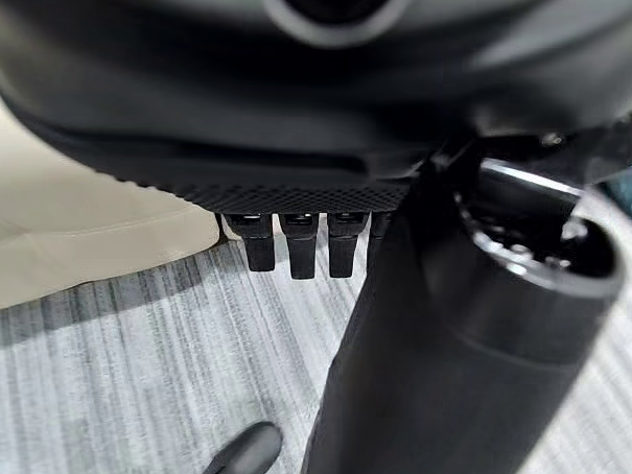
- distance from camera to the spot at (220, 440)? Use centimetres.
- 57.7 centimetres from the camera.
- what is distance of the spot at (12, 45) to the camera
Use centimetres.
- Around 4.9 centimetres.
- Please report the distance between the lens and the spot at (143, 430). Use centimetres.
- Somewhere near 56.5 centimetres.
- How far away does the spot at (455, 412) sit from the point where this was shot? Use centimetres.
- Estimated at 6.0 centimetres.
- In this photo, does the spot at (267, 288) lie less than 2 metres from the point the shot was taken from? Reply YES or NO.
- YES
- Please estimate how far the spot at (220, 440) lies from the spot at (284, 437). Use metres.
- I get 0.117 metres.
